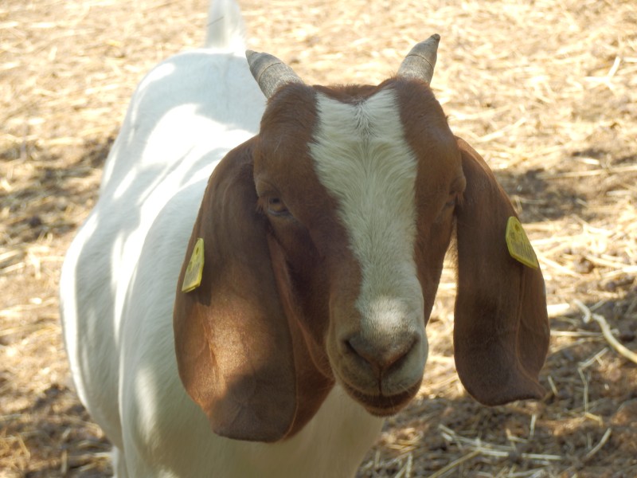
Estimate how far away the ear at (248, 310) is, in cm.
188.0
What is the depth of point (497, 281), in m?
1.90
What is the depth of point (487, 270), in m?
1.90
